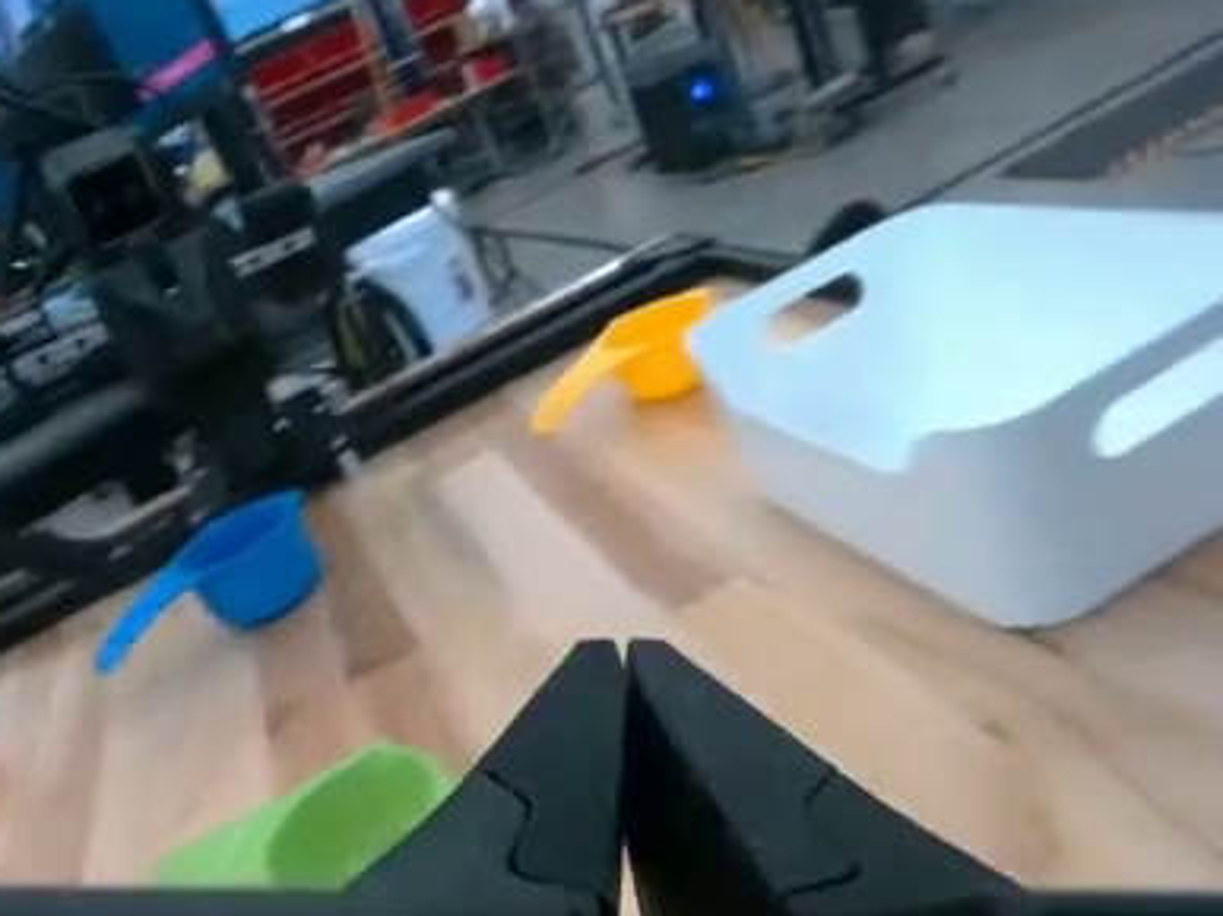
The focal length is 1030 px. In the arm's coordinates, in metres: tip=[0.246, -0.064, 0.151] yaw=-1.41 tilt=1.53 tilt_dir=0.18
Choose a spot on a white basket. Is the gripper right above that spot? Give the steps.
White basket: at (1031, 423)
Spot straight below the gripper: below the image
Offset right in the image ≈ 0.108 m
Offset up in the image ≈ 0.181 m
Image right, in the arm's axes = (cos(yaw), sin(yaw)) = (cos(-1.41), sin(-1.41)) = (0.160, -0.987)
Image up, in the arm's axes = (-sin(yaw), cos(yaw)) = (0.987, 0.160)
Move = offset right × image right + offset up × image up = 0.108 × (0.160, -0.987) + 0.181 × (0.987, 0.160) = (0.196, -0.078) m
New position = tip + move = (0.246, -0.064) + (0.196, -0.078) = (0.442, -0.142) m
Distance to move = √(0.196² + (-0.078)²) = 0.211 m
Lined up (within 0.02 m)? 0.211 ≥ 0.02, so no
